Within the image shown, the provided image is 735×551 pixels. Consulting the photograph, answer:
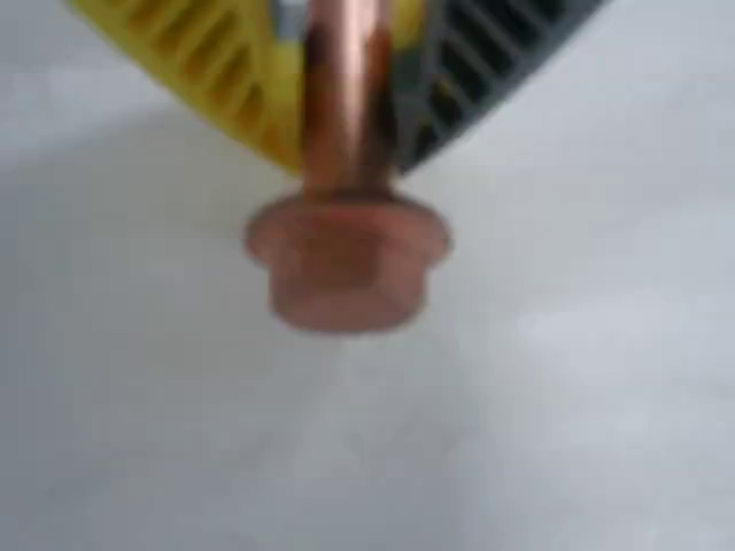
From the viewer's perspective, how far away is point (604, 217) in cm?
14.1

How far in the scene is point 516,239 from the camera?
0.144m

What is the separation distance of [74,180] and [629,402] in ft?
0.569

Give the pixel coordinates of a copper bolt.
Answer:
(345, 270)

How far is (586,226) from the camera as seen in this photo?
14.2 centimetres

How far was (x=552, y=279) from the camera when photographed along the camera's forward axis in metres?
0.147

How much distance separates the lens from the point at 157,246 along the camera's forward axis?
0.149 metres

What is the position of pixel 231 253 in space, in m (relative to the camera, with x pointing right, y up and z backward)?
(-0.039, 0.006, -0.149)

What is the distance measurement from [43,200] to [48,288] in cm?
2.7

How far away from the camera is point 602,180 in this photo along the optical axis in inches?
5.43

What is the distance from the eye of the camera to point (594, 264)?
0.145 m

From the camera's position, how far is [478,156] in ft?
0.452

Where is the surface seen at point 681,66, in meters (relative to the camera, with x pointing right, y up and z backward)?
(0.078, 0.052, -0.129)

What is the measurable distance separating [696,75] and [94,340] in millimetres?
182

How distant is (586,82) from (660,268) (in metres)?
0.055
